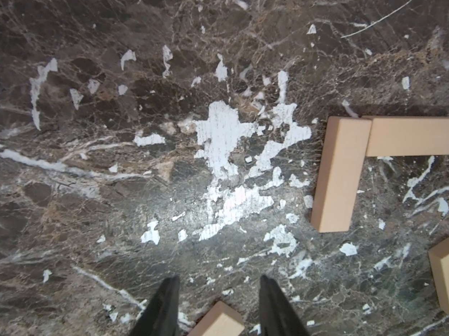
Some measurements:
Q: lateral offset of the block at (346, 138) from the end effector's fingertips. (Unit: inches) Estimate: 3.8 in to the right.
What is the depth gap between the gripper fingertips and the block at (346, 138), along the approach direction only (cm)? Estimated 10.8 cm.
